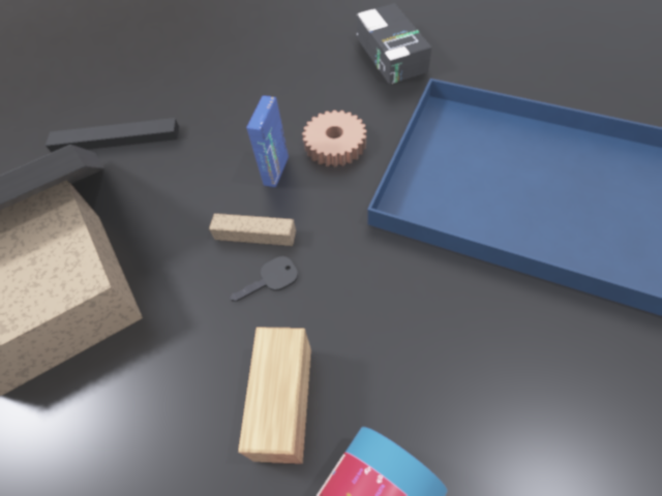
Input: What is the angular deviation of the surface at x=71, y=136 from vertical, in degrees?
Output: 89
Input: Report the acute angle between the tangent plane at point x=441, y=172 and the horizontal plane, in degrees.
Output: 0
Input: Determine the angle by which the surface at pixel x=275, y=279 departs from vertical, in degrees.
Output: 90
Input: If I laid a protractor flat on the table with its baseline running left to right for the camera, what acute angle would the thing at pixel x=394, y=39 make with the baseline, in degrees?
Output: 70
